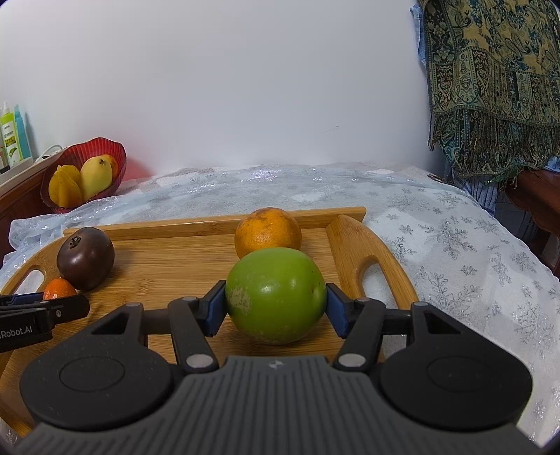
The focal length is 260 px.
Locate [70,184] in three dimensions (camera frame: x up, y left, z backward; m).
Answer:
(0.071, 0.381, -0.365)

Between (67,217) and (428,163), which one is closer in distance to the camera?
(67,217)

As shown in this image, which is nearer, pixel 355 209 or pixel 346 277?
pixel 346 277

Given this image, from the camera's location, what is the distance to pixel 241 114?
53.5 cm

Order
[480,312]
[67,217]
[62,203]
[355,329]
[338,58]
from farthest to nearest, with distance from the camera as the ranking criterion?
[338,58]
[62,203]
[67,217]
[480,312]
[355,329]

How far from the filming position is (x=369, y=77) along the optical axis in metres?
0.487

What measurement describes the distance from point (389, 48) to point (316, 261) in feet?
1.735

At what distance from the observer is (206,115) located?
53.3 cm

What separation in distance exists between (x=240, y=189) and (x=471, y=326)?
0.354 meters

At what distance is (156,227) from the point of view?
0.263 metres

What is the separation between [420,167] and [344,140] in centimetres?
21.8

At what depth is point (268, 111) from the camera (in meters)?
0.531

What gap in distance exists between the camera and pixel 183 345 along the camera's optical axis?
64mm

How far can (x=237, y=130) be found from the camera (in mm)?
553

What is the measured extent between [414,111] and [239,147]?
0.428 m

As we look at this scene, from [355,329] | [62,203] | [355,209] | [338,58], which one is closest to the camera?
[355,329]

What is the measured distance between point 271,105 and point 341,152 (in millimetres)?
193

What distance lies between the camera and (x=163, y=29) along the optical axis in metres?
0.421

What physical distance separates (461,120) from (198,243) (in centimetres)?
50.4

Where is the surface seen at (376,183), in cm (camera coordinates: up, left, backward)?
(6.5, -16.0, -39.7)

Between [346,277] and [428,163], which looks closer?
[346,277]

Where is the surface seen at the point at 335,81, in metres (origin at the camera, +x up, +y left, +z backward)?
(0.308, -0.125, -0.495)

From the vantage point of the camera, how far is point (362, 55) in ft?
1.518
